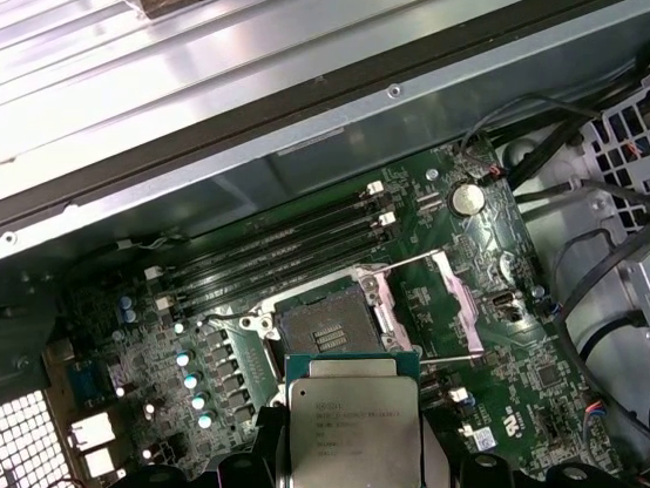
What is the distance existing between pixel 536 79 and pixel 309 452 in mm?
185

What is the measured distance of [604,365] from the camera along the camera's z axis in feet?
0.987

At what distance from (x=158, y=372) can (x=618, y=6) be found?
0.301 metres

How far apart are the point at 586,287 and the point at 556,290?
64 millimetres

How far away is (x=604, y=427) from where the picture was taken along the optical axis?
29.1 centimetres

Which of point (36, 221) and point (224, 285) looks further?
point (224, 285)

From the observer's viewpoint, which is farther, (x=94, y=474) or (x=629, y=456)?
(x=629, y=456)

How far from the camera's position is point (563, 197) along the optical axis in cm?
31.4

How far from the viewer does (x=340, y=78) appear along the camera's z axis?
0.509 ft

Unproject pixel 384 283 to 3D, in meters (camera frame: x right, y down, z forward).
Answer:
(0.037, 0.025, 0.292)

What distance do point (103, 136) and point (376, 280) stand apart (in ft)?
0.701

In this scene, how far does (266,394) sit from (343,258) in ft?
0.328

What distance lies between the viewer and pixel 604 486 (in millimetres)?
94

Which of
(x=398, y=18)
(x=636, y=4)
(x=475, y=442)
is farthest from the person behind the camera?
(x=398, y=18)

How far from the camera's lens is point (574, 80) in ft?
0.831

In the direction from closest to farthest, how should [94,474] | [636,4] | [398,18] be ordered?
[636,4]
[94,474]
[398,18]

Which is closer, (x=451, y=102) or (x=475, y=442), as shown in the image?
(x=451, y=102)

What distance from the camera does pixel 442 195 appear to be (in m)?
0.301

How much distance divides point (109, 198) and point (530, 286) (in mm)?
252

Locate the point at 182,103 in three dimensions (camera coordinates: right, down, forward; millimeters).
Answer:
(-99, -98, 323)

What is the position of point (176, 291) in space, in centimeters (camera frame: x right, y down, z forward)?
(-9.5, 3.1, 29.8)

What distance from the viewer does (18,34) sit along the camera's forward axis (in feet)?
1.083

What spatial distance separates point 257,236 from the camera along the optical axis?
30.1cm
